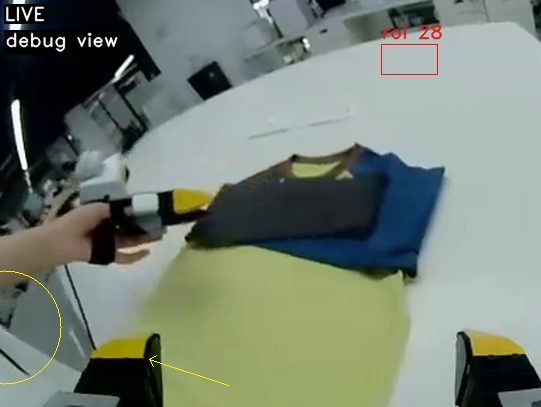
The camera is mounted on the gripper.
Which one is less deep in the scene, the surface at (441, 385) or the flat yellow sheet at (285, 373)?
The surface at (441, 385).

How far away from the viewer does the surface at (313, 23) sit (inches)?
Roughly 88 inches.

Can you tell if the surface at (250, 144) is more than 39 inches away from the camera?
No.

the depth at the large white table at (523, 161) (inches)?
Roughly 9 inches.

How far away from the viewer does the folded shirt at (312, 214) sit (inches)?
Roughly 13 inches.

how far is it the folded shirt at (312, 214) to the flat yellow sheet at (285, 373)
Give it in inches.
Roughly 7 inches.

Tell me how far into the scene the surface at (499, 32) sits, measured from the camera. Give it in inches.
Roughly 19 inches.

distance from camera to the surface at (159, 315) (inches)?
Roughly 14 inches.

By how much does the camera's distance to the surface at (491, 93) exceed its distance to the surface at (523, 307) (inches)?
Roughly 8 inches.

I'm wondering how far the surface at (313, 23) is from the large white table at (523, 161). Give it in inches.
Roughly 103 inches.

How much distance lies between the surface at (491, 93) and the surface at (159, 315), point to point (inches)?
Roughly 25 inches.

